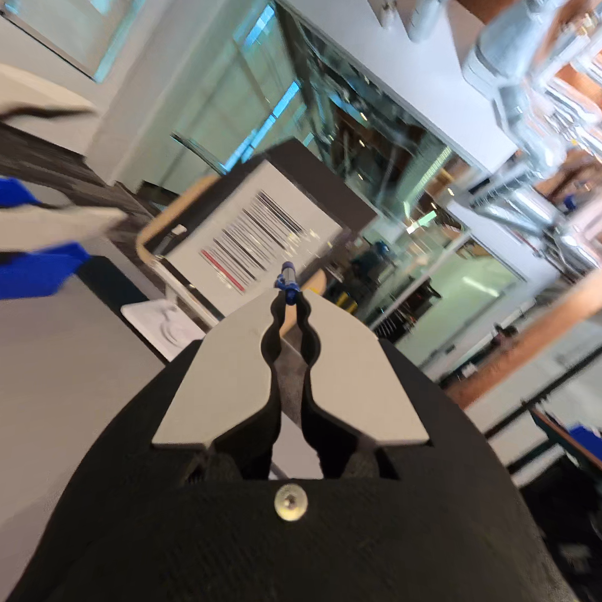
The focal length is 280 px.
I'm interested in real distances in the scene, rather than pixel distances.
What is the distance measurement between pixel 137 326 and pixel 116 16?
342.0 centimetres

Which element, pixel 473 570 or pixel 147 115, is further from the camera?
pixel 147 115

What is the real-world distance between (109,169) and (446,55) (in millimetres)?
3358

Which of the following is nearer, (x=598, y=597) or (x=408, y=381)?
(x=408, y=381)

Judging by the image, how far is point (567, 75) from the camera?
230.5cm

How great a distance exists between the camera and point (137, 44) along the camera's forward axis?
2686mm

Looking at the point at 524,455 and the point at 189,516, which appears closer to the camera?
the point at 189,516

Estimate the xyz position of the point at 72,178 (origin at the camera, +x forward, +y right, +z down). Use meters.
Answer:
(2.523, -2.096, -1.104)

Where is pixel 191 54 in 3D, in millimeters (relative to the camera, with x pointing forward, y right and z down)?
(2703, -1060, -2337)

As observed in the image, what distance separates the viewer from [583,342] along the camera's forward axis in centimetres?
416.2

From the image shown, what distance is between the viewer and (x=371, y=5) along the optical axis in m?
2.463

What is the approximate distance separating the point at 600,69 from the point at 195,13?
322.7cm

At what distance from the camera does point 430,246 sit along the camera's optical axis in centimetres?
461.8

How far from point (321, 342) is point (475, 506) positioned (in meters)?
0.055

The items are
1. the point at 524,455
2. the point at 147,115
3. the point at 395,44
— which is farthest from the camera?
the point at 147,115

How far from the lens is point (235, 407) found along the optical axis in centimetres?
7.1

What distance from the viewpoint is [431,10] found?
212.8 cm

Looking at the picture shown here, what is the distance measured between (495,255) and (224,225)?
162.31 inches

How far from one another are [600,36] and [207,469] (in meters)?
2.918

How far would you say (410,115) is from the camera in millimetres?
3205

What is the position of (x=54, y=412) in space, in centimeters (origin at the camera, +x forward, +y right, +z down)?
(34.6, -31.8, 14.5)

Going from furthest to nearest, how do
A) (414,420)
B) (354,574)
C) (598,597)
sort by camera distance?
(598,597) > (414,420) > (354,574)

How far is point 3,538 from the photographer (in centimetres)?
24.2
